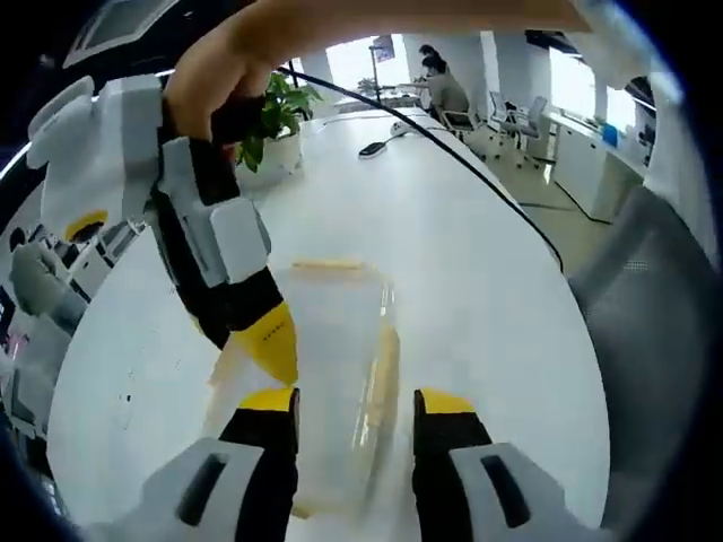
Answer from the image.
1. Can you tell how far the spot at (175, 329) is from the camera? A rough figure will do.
0.27m
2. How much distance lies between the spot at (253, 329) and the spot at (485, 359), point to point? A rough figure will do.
0.19m
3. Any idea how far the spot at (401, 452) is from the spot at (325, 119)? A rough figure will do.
1.77m
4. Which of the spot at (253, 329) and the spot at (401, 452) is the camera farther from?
The spot at (401, 452)
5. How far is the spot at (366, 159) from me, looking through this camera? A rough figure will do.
0.57m
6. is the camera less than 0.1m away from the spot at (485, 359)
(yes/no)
No
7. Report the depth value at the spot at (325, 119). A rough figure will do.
1.37m
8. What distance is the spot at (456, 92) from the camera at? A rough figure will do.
1.96m
